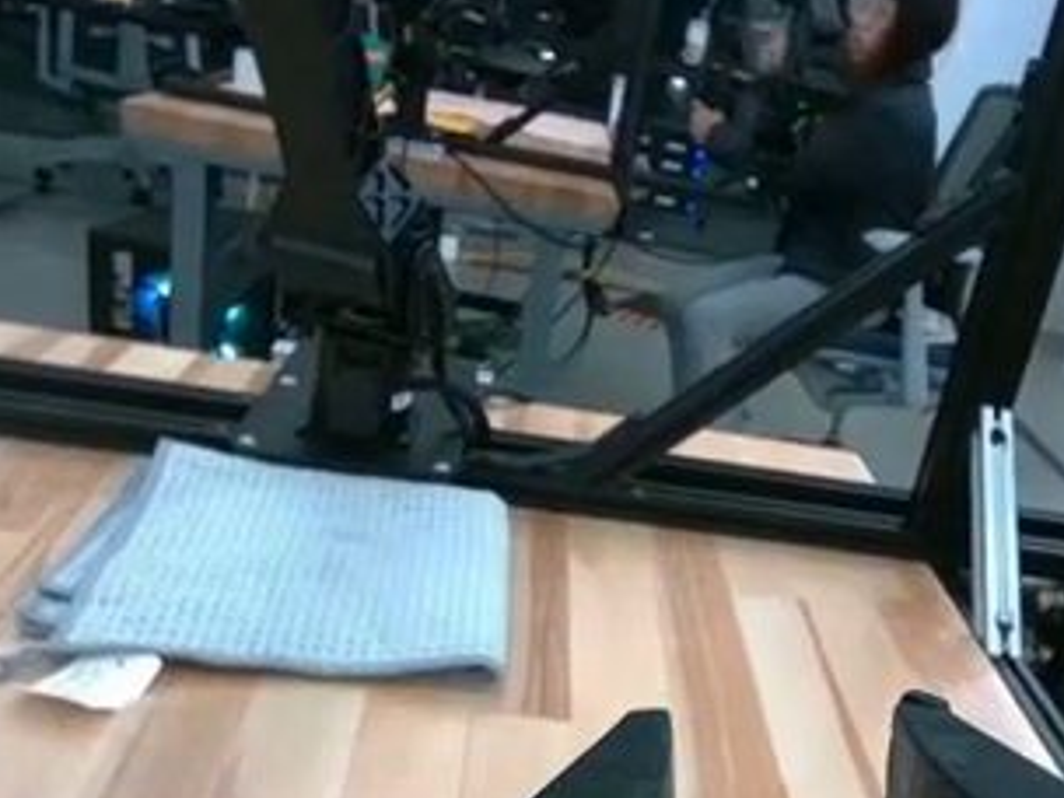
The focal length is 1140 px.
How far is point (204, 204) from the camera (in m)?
1.924
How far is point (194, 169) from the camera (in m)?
1.875
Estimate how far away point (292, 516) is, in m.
0.602
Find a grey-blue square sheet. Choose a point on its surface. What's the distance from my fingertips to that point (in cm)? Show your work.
Where the fingertips would meet: pixel (775, 759), depth ≈ 11.0 cm
Grey-blue square sheet: pixel (257, 565), depth ≈ 55.1 cm
Forward = object depth - fingertip depth = 55.1 - 11.0 = 44.1 cm
Right of the fingertips ≈ -21.1 cm
Down from the fingertips ≈ -1.7 cm
Distance = √(forward² + right² + down²) = √(44.1² + (-21.1)² + (-1.7)²) = 48.9 cm
